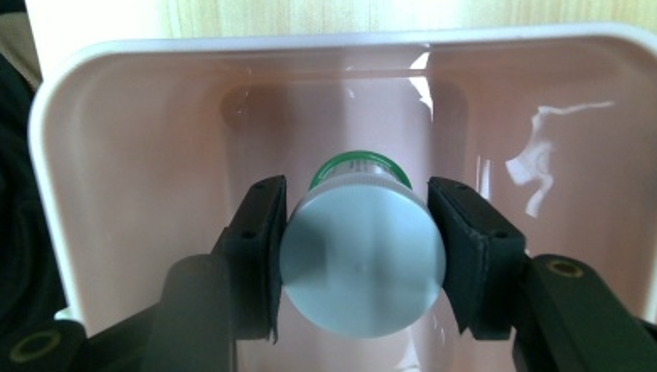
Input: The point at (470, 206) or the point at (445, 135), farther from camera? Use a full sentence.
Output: Of the point at (470, 206) and the point at (445, 135), the more distant from the viewpoint is the point at (445, 135).
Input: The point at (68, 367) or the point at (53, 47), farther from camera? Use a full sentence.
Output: Of the point at (68, 367) and the point at (53, 47), the more distant from the viewpoint is the point at (53, 47).
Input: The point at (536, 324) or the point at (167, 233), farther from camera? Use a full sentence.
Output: Of the point at (536, 324) and the point at (167, 233), the more distant from the viewpoint is the point at (167, 233).
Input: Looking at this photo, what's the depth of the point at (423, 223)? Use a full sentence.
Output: Looking through the camera, the point at (423, 223) is about 3.2 inches away.
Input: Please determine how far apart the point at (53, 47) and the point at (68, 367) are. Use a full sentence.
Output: In the real scene, the point at (53, 47) and the point at (68, 367) are separated by 8.7 inches, point to point.
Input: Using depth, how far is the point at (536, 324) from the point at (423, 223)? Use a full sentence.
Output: In the real scene, the point at (536, 324) and the point at (423, 223) are separated by 1.1 inches, point to point.
